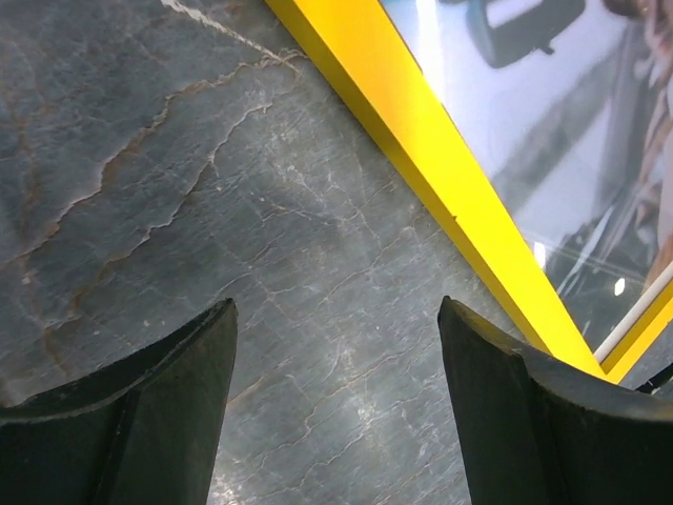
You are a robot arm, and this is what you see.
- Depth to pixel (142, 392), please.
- ~7.9 cm.
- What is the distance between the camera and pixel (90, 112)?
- ~12.4 cm.
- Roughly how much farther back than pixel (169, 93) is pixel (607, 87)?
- ~6.6 cm.
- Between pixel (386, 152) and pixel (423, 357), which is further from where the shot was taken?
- Pixel (423, 357).
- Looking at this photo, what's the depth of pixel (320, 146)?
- ~15.8 cm.
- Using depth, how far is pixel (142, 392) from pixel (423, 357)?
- ~16.5 cm.
